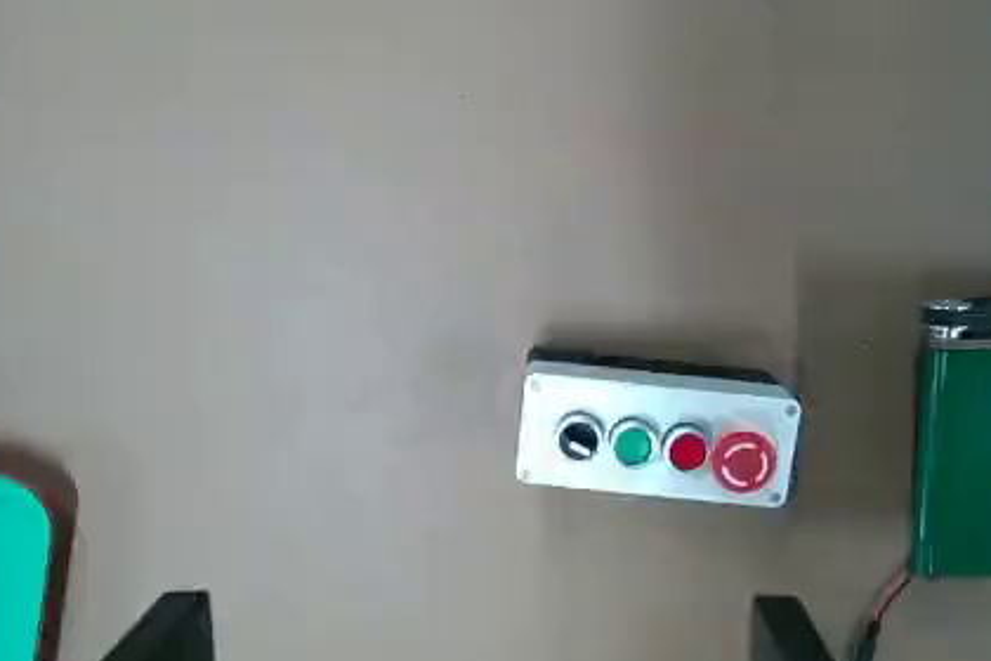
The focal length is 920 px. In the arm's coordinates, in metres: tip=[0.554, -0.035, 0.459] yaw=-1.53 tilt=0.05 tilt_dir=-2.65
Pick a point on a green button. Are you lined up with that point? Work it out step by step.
Green button: pixel (635, 442)
Where the gripper would land: (520, 268)
Offset right in the image ≈ 0.069 m
Offset up in the image ≈ -0.097 m
Image right, in the arm's axes = (cos(yaw), sin(yaw)) = (cos(-1.53), sin(-1.53)) = (0.041, -0.999)
Image up, in the arm's axes = (-sin(yaw), cos(yaw)) = (0.999, 0.041)
Move = offset right × image right + offset up × image up = 0.069 × (0.041, -0.999) + (-0.097) × (0.999, 0.041) = (-0.094, -0.073) m
Goal = tip + move = (0.554, -0.035) + (-0.094, -0.073) = (0.460, -0.108) m
Length of the move = √((-0.094)² + (-0.073)²) = 0.119 m
Lined up (within 0.02 m)? 0.119 ≥ 0.02, so no
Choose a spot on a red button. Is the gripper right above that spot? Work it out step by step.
Red button: pixel (746, 459)
Where the gripper would land: (520, 268)
Offset right in the image ≈ 0.135 m
Offset up in the image ≈ -0.106 m
Image right, in the arm's axes = (cos(yaw), sin(yaw)) = (cos(-1.53), sin(-1.53)) = (0.041, -0.999)
Image up, in the arm's axes = (-sin(yaw), cos(yaw)) = (0.999, 0.041)
Move = offset right × image right + offset up × image up = 0.135 × (0.041, -0.999) + (-0.106) × (0.999, 0.041) = (-0.100, -0.139) m
Goal = tip + move = (0.554, -0.035) + (-0.100, -0.139) = (0.454, -0.174) m
Length of the move = √((-0.100)² + (-0.139)²) = 0.171 m
Lined up (within 0.02 m)? 0.171 ≥ 0.02, so no
